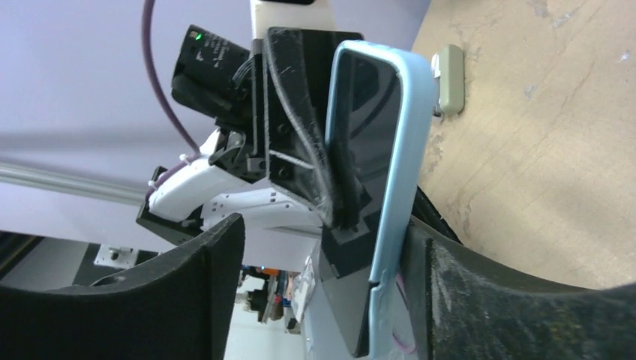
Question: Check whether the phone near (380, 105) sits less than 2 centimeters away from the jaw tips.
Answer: No

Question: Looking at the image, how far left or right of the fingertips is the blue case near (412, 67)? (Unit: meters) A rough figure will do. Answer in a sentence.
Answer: Taken left-right from the claw, the blue case near (412, 67) is located 0.03 meters right.

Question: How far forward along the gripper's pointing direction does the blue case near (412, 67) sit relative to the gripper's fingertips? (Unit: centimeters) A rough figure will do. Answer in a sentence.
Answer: The along-axis distance from the fingertips to the blue case near (412, 67) works out to 1 centimeter.

